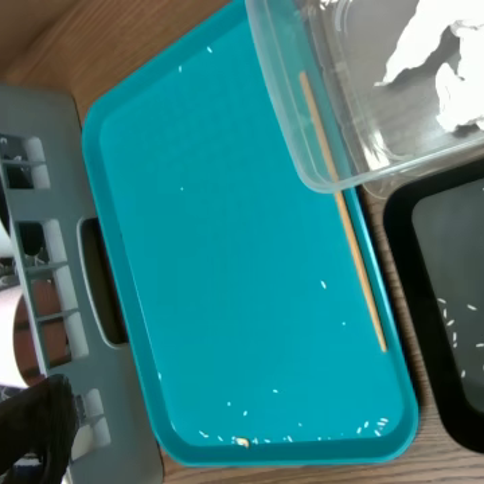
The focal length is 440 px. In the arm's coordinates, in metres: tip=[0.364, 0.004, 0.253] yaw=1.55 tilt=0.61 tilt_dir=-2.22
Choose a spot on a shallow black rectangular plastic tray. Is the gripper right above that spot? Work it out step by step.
Shallow black rectangular plastic tray: pixel (449, 230)
Spot straight below the gripper: (457, 262)
Offset right in the picture ≈ -0.005 m
Offset up in the picture ≈ 0.024 m
Picture right, in the arm's axes = (cos(yaw), sin(yaw)) = (cos(1.55), sin(1.55)) = (0.021, 1.000)
Picture up, in the arm's axes = (-sin(yaw), cos(yaw)) = (-1.000, 0.021)
Move = offset right × picture right + offset up × picture up = -0.005 × (0.021, 1.000) + 0.024 × (-1.000, 0.021) = (-0.024, -0.004) m
Target = tip + move = (0.364, 0.004) + (-0.024, -0.004) = (0.340, 0.000) m
Distance to move = √((-0.024)² + (-0.004)²) = 0.024 m
Lined up (within 0.02 m)? 0.024 ≥ 0.02, so no
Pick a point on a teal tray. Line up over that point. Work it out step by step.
Teal tray: pixel (266, 370)
Spot straight below the gripper: (457, 262)
Offset right in the picture ≈ -0.165 m
Offset up in the picture ≈ -0.115 m
Picture right, in the arm's axes = (cos(yaw), sin(yaw)) = (cos(1.55), sin(1.55)) = (0.021, 1.000)
Picture up, in the arm's axes = (-sin(yaw), cos(yaw)) = (-1.000, 0.021)
Move = offset right × picture right + offset up × picture up = -0.165 × (0.021, 1.000) + (-0.115) × (-1.000, 0.021) = (0.112, -0.167) m
Target = tip + move = (0.364, 0.004) + (0.112, -0.167) = (0.476, -0.163) m
Distance to move = √(0.112² + (-0.167)²) = 0.201 m
Already lined up (within 0.02 m)? 0.201 ≥ 0.02, so no
